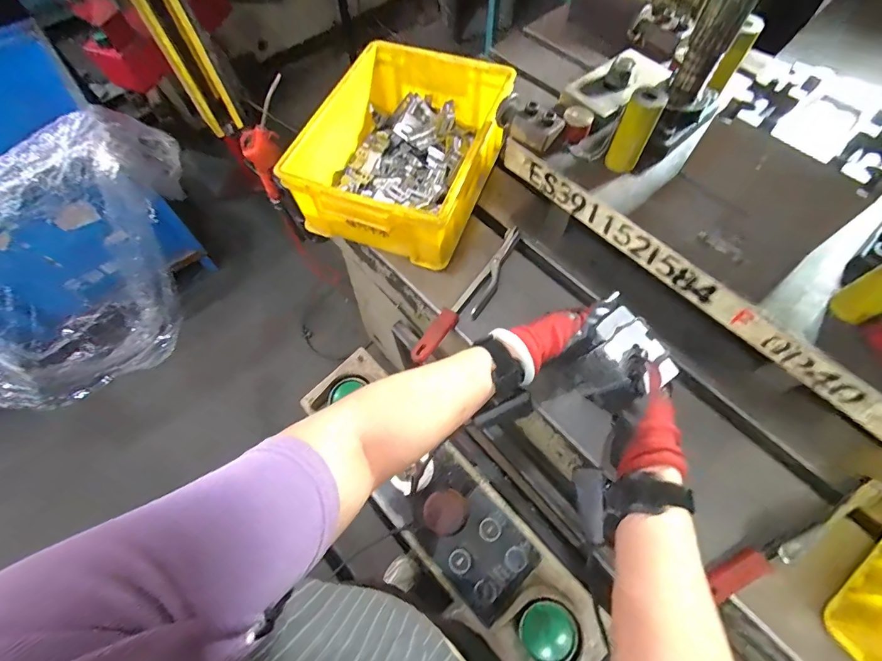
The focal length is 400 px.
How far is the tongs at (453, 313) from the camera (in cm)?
60.0
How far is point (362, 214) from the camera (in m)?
0.598
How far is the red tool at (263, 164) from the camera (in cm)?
74.7
